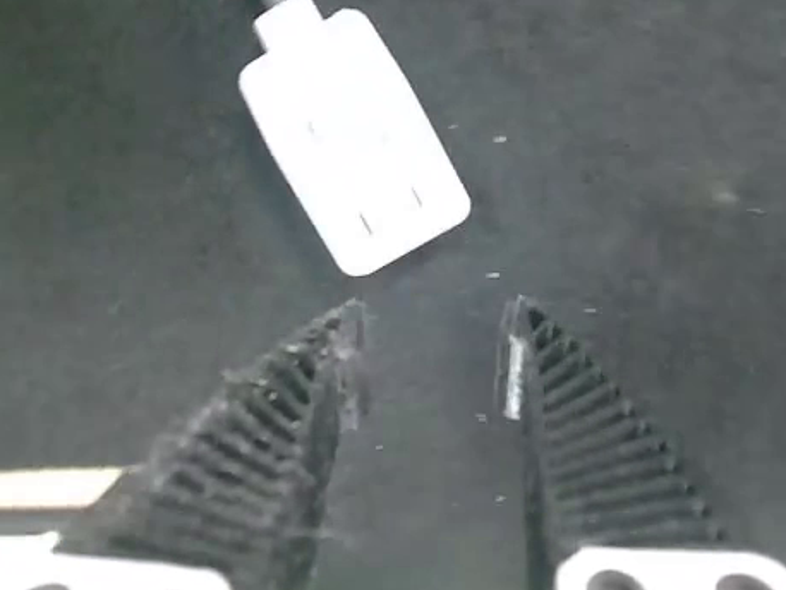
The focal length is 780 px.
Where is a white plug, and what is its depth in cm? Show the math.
Location: (352, 139)
Opposite edges: (278, 6), (412, 249)
Span in pixels = √((412 − 278)² + (249 − 6)²) = 277 px
Real span ≈ 5.9 cm
Distance = focal length × real span ÷ span in pixels = 780 × 5.9 ÷ 277 = 16.6 cm
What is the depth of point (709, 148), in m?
0.190
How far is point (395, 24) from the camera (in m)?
0.172
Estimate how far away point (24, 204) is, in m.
0.169
